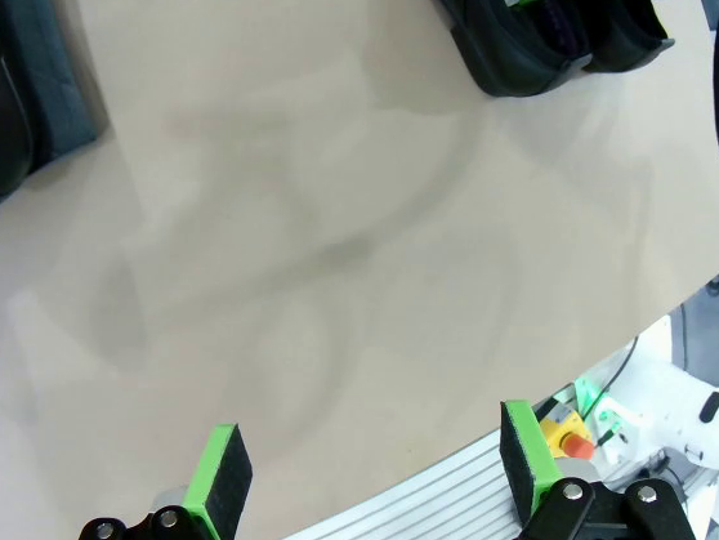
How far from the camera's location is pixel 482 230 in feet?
1.314

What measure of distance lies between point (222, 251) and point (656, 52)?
16.25 inches

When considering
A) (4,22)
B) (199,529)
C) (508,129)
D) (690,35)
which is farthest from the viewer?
(690,35)

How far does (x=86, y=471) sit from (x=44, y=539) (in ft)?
0.360

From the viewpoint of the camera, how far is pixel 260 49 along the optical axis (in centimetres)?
31.7

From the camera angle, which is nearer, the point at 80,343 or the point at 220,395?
the point at 80,343

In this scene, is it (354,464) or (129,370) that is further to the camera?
(354,464)

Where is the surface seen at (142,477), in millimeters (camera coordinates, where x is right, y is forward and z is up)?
(-188, 345, -176)

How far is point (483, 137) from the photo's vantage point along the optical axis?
1.263 ft

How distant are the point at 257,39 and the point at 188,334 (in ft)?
0.748

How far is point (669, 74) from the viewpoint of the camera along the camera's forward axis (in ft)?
1.462

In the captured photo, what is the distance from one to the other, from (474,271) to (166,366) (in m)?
0.271

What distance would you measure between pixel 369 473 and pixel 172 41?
40.5 cm

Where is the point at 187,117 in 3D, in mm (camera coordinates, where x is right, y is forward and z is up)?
(-124, 310, 110)

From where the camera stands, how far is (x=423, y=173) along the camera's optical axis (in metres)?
0.374

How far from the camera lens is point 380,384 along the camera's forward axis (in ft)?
1.304

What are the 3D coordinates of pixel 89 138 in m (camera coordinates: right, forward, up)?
(-0.162, 0.241, 0.080)

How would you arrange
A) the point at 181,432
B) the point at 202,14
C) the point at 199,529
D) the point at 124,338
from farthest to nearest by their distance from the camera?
1. the point at 181,432
2. the point at 124,338
3. the point at 202,14
4. the point at 199,529

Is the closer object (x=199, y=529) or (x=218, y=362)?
(x=199, y=529)

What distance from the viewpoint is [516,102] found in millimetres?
389

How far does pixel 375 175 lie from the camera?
0.362 meters

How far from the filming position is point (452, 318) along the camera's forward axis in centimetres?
40.8

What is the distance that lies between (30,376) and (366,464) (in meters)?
0.307
